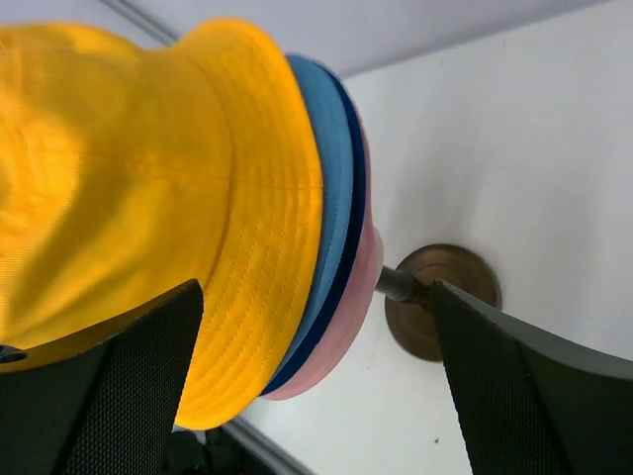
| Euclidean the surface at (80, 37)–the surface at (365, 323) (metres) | 0.49 |
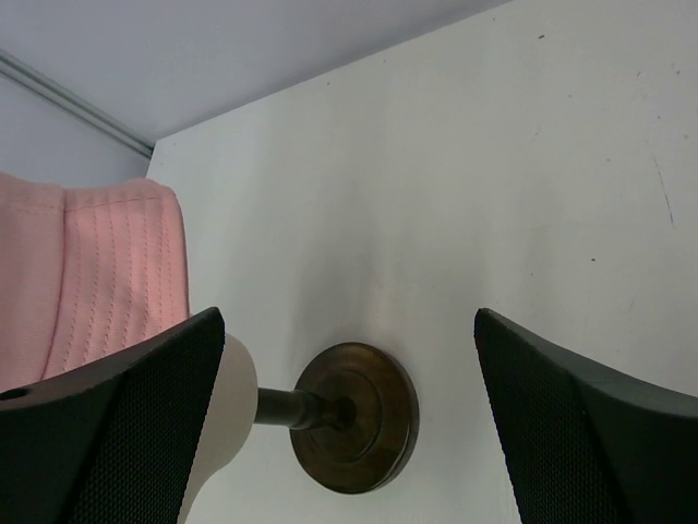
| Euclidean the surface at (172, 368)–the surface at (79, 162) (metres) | 0.92 |
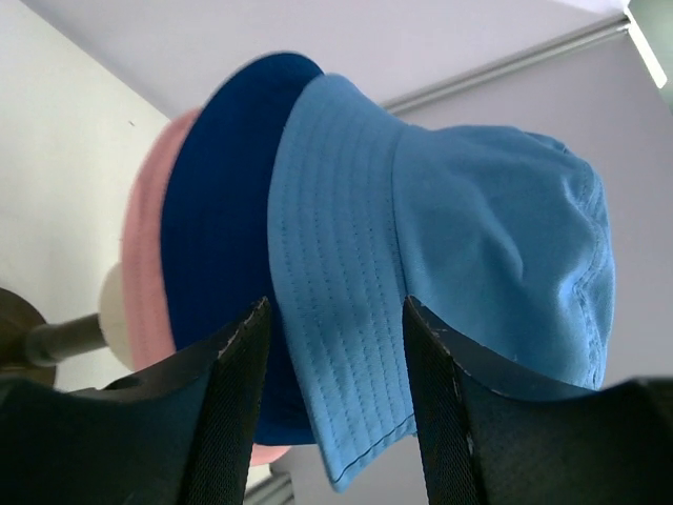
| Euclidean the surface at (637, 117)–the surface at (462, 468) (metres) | 1.00 |
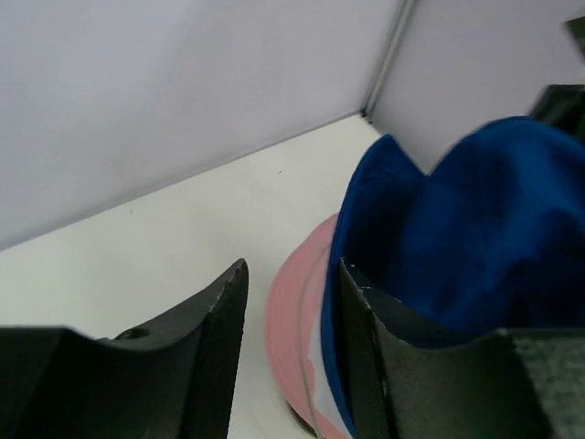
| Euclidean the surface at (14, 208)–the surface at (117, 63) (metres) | 0.29 |
